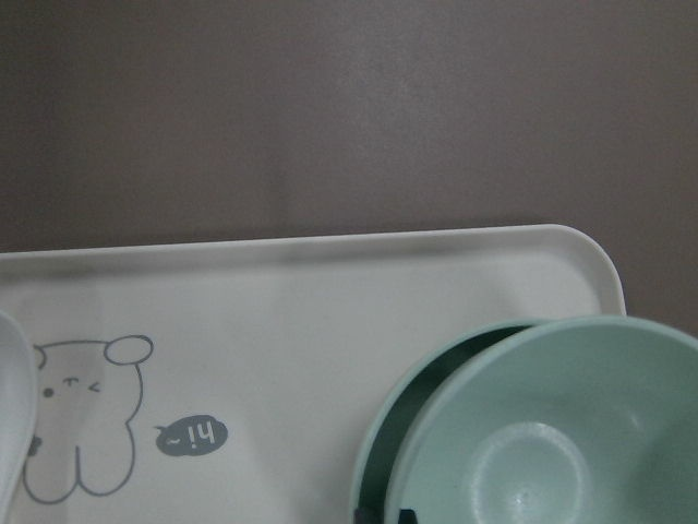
Of point <682, 455> and point <336, 373>, the one nearer the lens is point <682, 455>.
The distance between the lens and point <96, 140> is 22 centimetres.
In this image, point <625, 255> is behind point <119, 116> by roughly 4 centimetres.
Between point <281, 352> and point <336, 373>, the distance is 3 centimetres.
Going straight from point <96, 140> to point <682, 455> covers 27 centimetres.
Point <625, 255> and point <7, 118> sit about 30 centimetres from each other.
The camera depth at point <7, 118> is 22 centimetres.
Point <281, 352> is at a depth of 22 centimetres.
